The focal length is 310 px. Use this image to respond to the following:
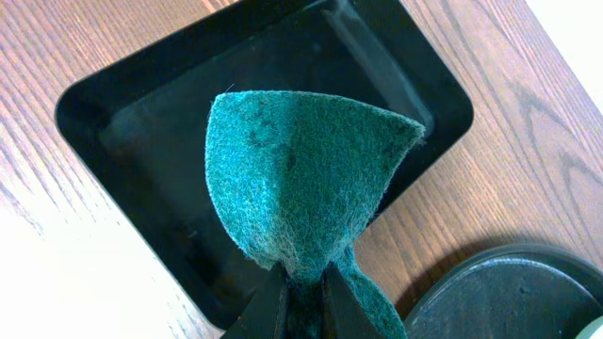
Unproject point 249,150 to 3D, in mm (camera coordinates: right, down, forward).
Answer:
(-16, -6, 89)

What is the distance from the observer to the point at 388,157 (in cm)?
9.0

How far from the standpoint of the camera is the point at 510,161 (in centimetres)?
32.1

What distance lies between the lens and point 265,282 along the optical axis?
76 mm

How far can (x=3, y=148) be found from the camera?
0.20 m

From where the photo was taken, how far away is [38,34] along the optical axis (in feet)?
0.70

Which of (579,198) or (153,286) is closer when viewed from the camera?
(153,286)

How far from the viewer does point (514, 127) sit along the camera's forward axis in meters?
0.33

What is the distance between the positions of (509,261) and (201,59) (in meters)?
0.34

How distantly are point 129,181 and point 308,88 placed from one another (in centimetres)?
15.9

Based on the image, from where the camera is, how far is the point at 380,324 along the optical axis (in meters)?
0.09

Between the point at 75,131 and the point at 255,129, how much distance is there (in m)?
0.16

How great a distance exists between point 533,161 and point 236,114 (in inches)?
14.20

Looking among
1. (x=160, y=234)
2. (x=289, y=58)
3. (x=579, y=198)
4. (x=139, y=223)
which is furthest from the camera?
(x=579, y=198)

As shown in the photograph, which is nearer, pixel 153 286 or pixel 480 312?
pixel 153 286

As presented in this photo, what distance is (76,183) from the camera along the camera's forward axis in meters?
0.21

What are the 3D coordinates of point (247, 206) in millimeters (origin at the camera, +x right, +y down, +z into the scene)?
(-16, 10, 88)

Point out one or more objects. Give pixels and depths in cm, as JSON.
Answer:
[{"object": "small rectangular black tray", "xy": [113, 113], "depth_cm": 21.7}]
